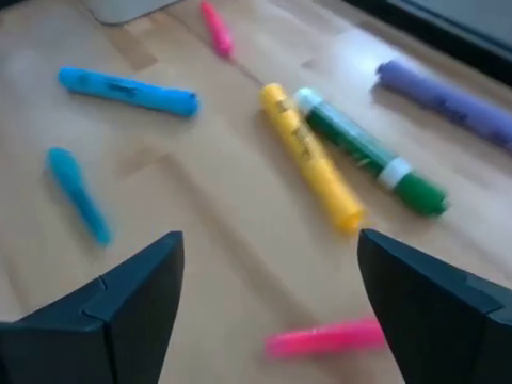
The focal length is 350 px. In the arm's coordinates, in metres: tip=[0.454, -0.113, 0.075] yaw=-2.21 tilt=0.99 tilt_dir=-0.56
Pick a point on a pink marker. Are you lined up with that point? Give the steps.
Pink marker: pixel (324, 338)
Spot straight below the gripper: (285, 322)
Gap right in the picture: about 0.019 m
Gap up in the picture: about -0.010 m
Picture right, in the arm's axes = (cos(yaw), sin(yaw)) = (cos(-2.21), sin(-2.21)) = (-0.597, -0.803)
Picture up, in the arm's axes = (-sin(yaw), cos(yaw)) = (0.803, -0.597)
Move = gap right * picture right + gap up * picture up = 0.019 * (-0.597, -0.803) + (-0.010) * (0.803, -0.597) = (-0.019, -0.009) m
New position = tip + move = (0.454, -0.113) + (-0.019, -0.009) = (0.435, -0.122) m
Distance to move = sqrt((-0.019)^2 + (-0.009)^2) = 0.021 m
Lined up (within 0.02 m)? 0.021 >= 0.02, so no
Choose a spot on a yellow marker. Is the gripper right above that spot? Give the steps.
Yellow marker: pixel (310, 160)
Spot straight below the gripper: (285, 322)
Gap right in the picture: about 0.023 m
Gap up in the picture: about 0.090 m
Picture right, in the arm's axes = (cos(yaw), sin(yaw)) = (cos(-2.21), sin(-2.21)) = (-0.597, -0.803)
Picture up, in the arm's axes = (-sin(yaw), cos(yaw)) = (0.803, -0.597)
Move = gap right * picture right + gap up * picture up = 0.023 * (-0.597, -0.803) + 0.090 * (0.803, -0.597) = (0.059, -0.072) m
New position = tip + move = (0.454, -0.113) + (0.059, -0.072) = (0.513, -0.185) m
Distance to move = sqrt(0.059^2 + (-0.072)^2) = 0.093 m
Lined up (within 0.02 m)? 0.093 >= 0.02, so no
